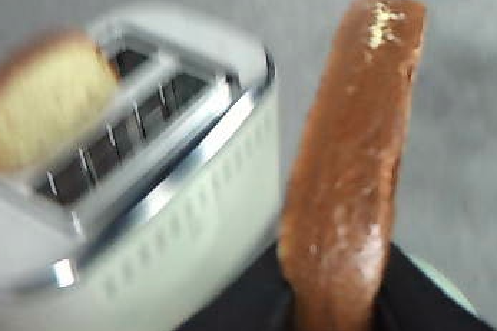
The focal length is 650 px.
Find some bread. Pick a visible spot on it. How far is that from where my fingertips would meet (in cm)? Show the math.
Where the fingertips would meet: pixel (330, 241), depth: about 13.3 cm
Bread: pixel (350, 181), depth: about 9.6 cm
Ahead = object depth - fingertip depth = 9.6 - 13.3 = -3.7 cm
Right of the fingertips: about 0.3 cm
Down from the fingertips: about -1.6 cm
Total distance = sqrt(ahead^2 + right^2 + down^2) = sqrt((-3.7)^2 + 0.3^2 + (-1.6)^2) = 4.0 cm
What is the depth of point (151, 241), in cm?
39.2
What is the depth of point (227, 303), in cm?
9.6
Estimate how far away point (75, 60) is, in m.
0.42
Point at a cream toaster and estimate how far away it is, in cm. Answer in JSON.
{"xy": [133, 238], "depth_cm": 37.4}
